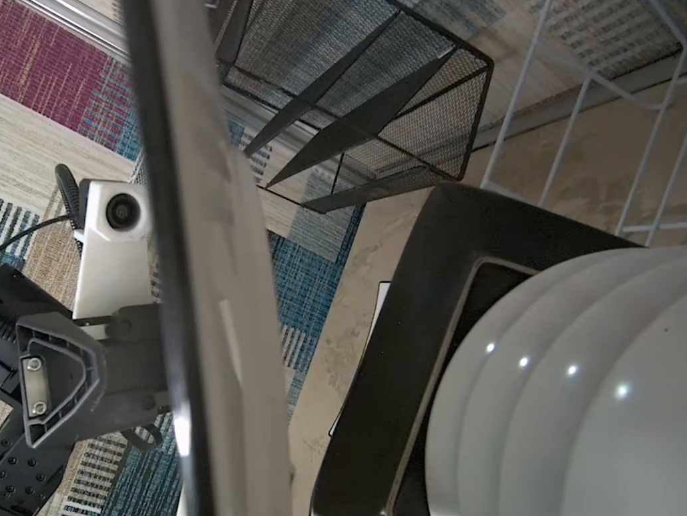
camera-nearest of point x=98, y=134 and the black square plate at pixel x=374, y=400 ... The black square plate at pixel x=374, y=400.
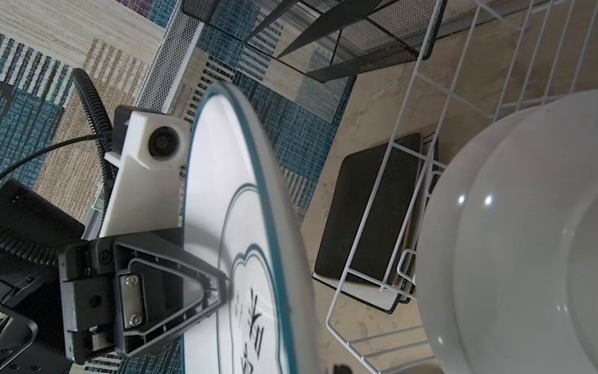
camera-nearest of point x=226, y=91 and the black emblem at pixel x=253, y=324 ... Point x=226, y=91.
